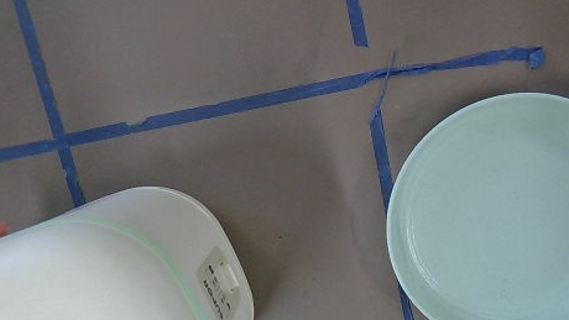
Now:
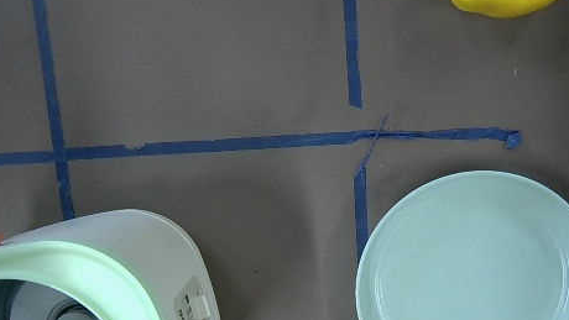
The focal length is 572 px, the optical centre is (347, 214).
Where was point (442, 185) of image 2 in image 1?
[464, 118]
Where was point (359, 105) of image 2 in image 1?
[365, 44]
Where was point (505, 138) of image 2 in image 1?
[527, 58]
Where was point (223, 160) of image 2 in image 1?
[229, 123]
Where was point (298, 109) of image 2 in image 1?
[301, 57]
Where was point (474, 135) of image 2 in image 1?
[493, 58]
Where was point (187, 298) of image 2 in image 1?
[211, 269]
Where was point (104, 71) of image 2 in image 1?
[92, 46]
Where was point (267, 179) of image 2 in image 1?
[279, 138]
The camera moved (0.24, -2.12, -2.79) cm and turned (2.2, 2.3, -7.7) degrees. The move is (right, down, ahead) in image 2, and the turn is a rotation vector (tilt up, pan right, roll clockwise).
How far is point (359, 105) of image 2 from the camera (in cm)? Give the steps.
Same point in image 1: (365, 44)
Lens distortion: small
Without the rotation = (365, 44) rotated by (-2.2, -2.3, 7.7) degrees = (363, 70)
Shift in y = 70 - 105 = -35 px
Pixels from centre = 70 - 214 = -144 px
Depth = (focal length * move down - pixels from centre * move ahead) / shift = (572 * (-2.12) - (-144) * (-2.79)) / (-35) = (-1212.64 - 401.76) / (-35) = -1614.4 / (-35) = 46.1 cm
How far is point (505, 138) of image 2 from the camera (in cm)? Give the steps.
Same point in image 1: (527, 58)
Lens distortion: small
Without the rotation = (527, 58) rotated by (-2.2, -2.3, 7.7) degrees = (518, 106)
Shift in y = 106 - 138 = -32 px
Pixels from centre = 106 - 214 = -108 px
Depth = (focal length * move down - pixels from centre * move ahead) / shift = (572 * (-2.12) - (-108) * (-2.79)) / (-32) = (-1212.64 - 301.32) / (-32) = -1513.96 / (-32) = 47.3 cm
